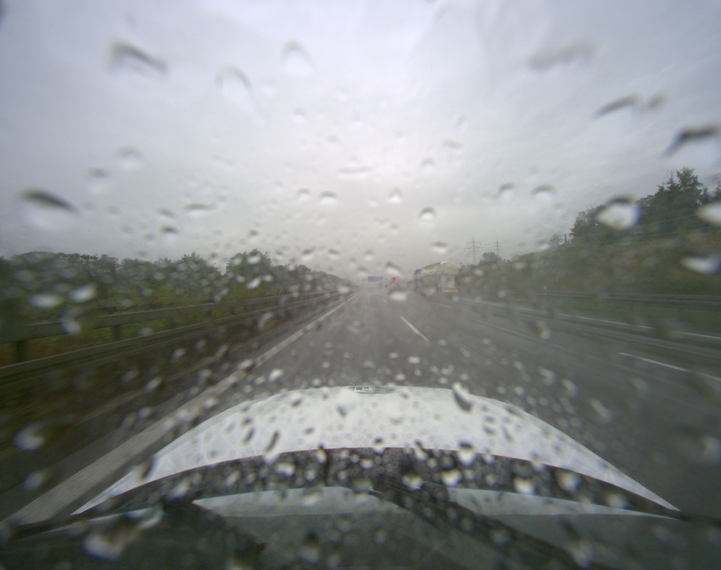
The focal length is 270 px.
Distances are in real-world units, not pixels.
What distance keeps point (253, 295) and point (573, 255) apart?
28.8m

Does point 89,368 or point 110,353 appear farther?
point 110,353

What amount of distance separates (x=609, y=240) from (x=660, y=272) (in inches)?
365

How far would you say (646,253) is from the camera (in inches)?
758

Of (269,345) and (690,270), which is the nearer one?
(269,345)

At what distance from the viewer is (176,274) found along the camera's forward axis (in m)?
40.0

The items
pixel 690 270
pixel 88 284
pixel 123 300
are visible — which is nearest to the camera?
pixel 123 300

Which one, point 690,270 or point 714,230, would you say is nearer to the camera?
point 690,270

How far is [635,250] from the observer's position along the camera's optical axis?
65.1 ft

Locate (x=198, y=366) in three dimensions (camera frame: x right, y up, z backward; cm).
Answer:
(-347, -170, -561)

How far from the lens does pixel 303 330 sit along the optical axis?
9.53m

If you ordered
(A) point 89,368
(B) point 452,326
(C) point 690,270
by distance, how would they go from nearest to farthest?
1. (A) point 89,368
2. (C) point 690,270
3. (B) point 452,326

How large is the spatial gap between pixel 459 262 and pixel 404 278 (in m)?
6.02

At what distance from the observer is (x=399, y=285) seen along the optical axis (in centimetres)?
2920

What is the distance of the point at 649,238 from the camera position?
21.6 metres

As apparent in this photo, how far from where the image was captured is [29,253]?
26115 mm

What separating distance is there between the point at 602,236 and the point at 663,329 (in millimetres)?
20304

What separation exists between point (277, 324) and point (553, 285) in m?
22.7

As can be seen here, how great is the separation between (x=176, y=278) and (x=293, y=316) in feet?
118

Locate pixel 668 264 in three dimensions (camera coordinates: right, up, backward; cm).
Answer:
(1749, 106, -1559)

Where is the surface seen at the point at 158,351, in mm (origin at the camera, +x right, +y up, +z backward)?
(-4049, -1324, -5289)

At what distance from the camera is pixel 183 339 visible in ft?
18.8

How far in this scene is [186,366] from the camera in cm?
552
